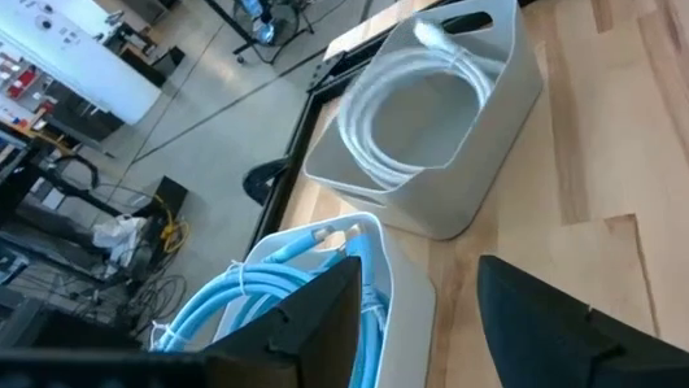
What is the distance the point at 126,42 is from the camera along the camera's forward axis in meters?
5.37

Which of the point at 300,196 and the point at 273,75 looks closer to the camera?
the point at 300,196

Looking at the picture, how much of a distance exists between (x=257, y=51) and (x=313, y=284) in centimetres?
446.3

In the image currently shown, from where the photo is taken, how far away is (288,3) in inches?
147.12

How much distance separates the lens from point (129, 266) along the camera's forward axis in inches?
114.08

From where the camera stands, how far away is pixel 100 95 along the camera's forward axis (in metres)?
5.00

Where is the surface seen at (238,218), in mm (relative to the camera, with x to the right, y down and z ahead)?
(-626, 147, 2548)

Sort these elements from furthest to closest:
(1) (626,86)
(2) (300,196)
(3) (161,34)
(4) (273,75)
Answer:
(3) (161,34) → (4) (273,75) → (2) (300,196) → (1) (626,86)

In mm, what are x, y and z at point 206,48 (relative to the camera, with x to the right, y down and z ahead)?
(-1689, -1797, 5329)

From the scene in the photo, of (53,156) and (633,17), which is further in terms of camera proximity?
(53,156)

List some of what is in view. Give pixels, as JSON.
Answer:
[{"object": "white cable coil", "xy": [419, 114]}]

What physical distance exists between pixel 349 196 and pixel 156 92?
229.40 inches

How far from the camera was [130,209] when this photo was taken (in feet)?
10.55

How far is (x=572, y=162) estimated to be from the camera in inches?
11.36

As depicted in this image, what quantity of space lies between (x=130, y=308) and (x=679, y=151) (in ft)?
10.26

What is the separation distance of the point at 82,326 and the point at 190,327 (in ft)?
8.05

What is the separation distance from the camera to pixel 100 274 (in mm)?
3027

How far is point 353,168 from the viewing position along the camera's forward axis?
0.39m
